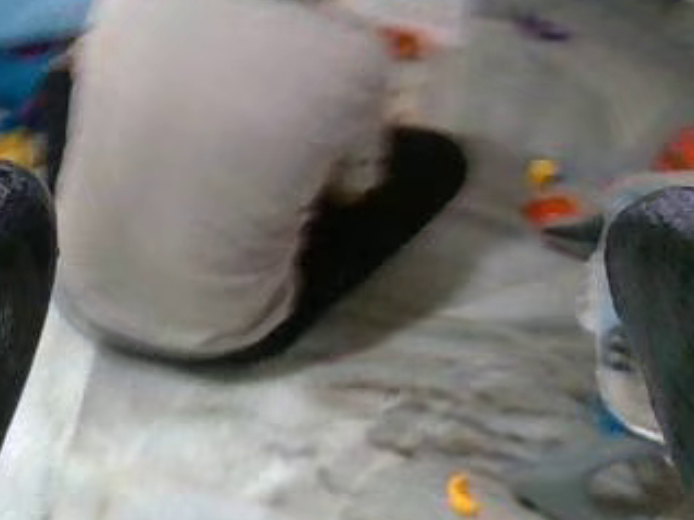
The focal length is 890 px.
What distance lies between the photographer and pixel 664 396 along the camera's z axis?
0.10m

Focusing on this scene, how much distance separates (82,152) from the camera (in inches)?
33.54

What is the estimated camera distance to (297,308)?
0.99 metres

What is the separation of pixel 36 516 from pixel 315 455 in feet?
0.96

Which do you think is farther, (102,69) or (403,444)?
(403,444)

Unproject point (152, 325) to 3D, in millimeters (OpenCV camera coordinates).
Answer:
(-202, 68, 915)

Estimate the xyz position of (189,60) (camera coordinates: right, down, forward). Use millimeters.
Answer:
(-140, -178, 771)

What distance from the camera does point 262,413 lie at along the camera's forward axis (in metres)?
1.00

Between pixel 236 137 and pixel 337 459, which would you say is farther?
pixel 337 459

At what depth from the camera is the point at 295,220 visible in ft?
2.83

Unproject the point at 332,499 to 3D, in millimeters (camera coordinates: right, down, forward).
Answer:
(-17, 247, 952)

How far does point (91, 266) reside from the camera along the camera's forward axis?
896 millimetres

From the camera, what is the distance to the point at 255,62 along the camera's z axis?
0.76 m

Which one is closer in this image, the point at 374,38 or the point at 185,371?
the point at 374,38

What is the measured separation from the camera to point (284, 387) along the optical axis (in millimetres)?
1027

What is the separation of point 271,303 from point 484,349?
0.31m

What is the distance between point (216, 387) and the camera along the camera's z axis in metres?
1.01

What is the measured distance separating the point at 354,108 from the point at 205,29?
15.2cm

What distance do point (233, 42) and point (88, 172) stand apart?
0.684 ft

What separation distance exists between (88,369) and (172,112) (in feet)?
1.17

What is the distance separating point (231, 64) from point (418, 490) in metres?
0.50
